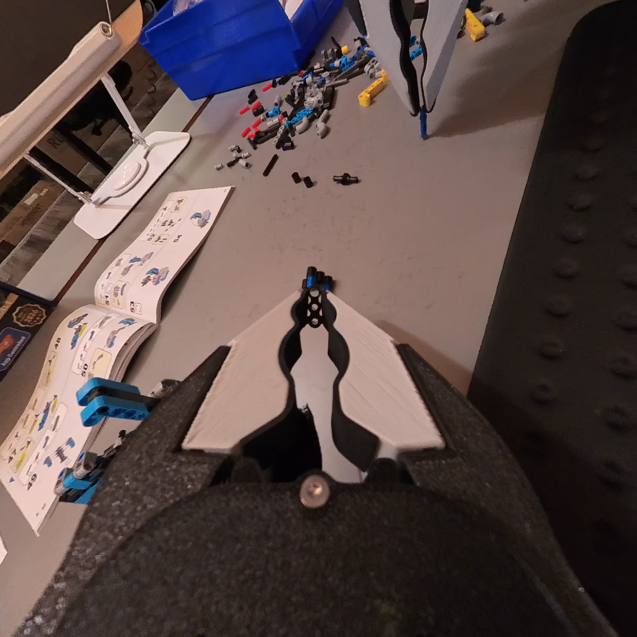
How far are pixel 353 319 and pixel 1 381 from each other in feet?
1.583

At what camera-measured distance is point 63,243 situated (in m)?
0.460

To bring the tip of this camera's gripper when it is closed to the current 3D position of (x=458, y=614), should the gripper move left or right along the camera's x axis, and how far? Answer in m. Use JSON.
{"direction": "right", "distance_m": 0.020}

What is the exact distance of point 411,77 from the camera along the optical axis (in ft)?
0.642

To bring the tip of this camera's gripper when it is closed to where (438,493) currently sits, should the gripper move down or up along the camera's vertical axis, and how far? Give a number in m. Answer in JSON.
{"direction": "down", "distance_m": 0.050}

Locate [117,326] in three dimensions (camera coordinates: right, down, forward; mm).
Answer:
(-198, 8, 264)

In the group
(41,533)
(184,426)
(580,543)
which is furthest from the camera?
(41,533)

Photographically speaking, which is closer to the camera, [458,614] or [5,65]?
[458,614]

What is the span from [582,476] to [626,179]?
15.0cm

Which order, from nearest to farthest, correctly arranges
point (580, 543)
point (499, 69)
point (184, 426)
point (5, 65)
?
point (184, 426)
point (580, 543)
point (499, 69)
point (5, 65)

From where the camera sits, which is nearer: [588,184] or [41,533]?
[588,184]

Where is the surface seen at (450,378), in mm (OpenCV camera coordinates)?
(74, 34, 150)

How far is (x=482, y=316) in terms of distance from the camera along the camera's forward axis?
0.157 metres

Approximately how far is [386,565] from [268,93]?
0.522 metres

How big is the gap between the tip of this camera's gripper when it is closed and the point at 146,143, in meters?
0.524

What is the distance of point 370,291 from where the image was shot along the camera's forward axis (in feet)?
0.633

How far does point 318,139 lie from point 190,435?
327 mm

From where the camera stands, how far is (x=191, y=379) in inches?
3.19

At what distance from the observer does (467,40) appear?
269mm

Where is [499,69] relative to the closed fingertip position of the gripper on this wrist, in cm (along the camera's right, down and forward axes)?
(16.0, -20.6, 8.4)

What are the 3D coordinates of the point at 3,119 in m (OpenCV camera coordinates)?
(-0.329, -0.207, 0.279)

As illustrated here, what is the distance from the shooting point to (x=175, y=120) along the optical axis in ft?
1.653

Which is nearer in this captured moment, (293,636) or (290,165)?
(293,636)

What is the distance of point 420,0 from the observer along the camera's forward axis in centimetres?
31.8

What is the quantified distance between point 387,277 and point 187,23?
489mm

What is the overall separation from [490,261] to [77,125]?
2.534 m

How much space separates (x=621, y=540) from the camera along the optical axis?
0.300ft
